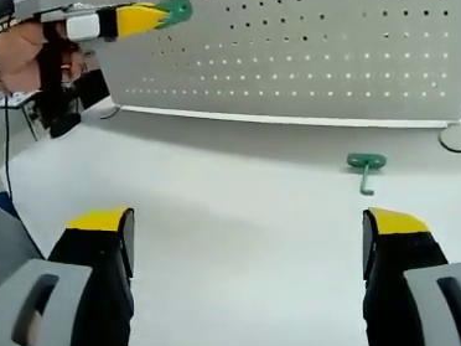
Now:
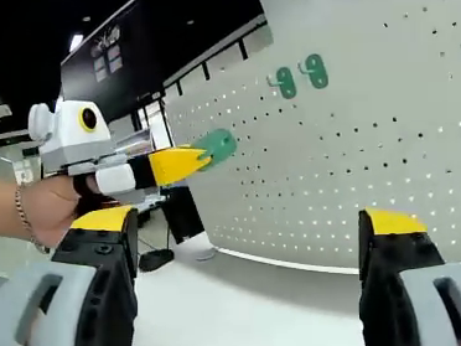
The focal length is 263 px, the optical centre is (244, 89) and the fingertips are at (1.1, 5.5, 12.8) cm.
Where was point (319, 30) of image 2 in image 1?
out of view
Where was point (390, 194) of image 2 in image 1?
[288, 51]
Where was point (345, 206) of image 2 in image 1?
[243, 60]
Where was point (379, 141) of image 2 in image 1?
out of view
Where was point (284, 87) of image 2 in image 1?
out of view
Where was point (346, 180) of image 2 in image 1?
[245, 34]
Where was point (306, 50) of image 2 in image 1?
out of view
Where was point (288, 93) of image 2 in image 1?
out of view
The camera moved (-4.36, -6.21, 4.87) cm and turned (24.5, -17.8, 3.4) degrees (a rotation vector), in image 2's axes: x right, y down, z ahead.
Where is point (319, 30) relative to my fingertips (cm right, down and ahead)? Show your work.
In image 1: out of view, so can't triangulate
Depth by eye ≈ 31.7 cm
Right of the camera ≈ 9.5 cm
Down from the camera ≈ -7.5 cm
Offset = (right, down, depth) − fingertips = (9.5, -7.5, 31.7) − (1.1, 5.5, 12.8) = (8.4, -13.0, 18.9) cm
Between the fingers? no
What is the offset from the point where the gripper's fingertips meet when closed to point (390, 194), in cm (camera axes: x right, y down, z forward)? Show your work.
In image 1: (288, 51)
Lens distortion: too large to triangulate
Depth by eye ≈ 27.1 cm
Right of the camera ≈ 18.2 cm
Down from the camera ≈ 13.0 cm
Offset = (right, down, depth) − fingertips = (18.2, 13.0, 27.1) − (1.1, 5.5, 12.8) = (17.1, 7.5, 14.3) cm
Between the fingers? no
